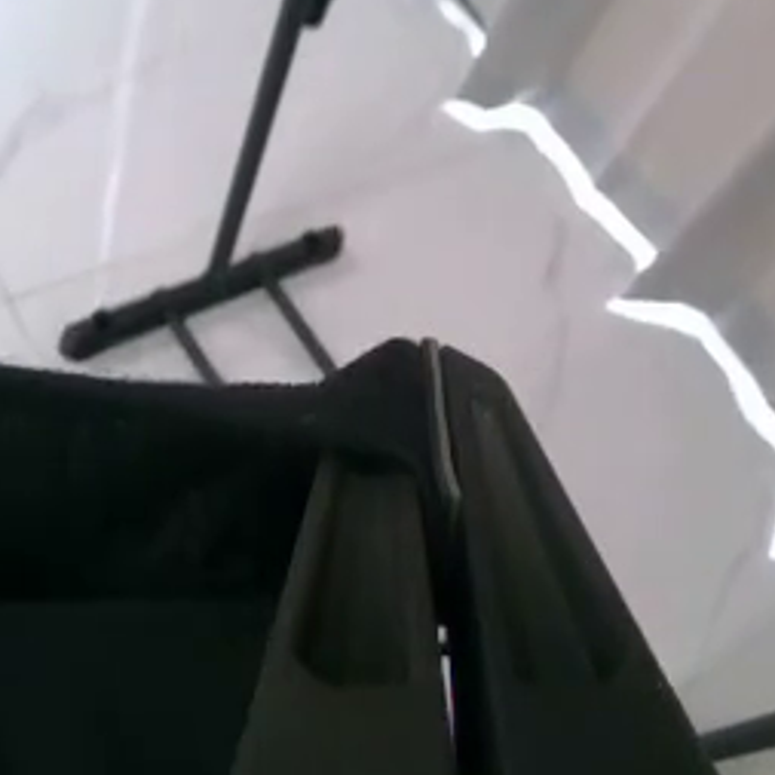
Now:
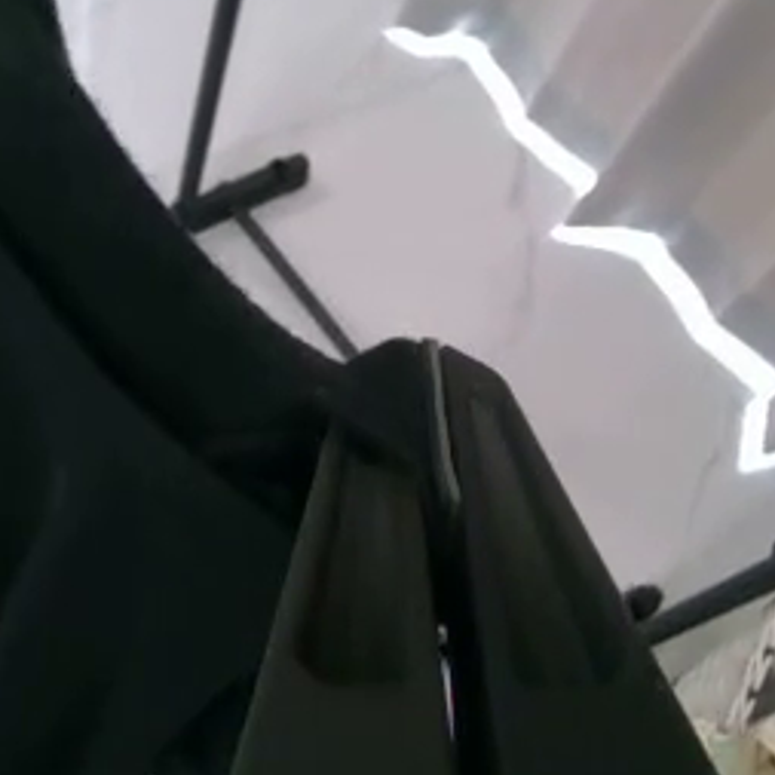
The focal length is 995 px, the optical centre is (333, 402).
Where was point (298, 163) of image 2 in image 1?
[332, 237]
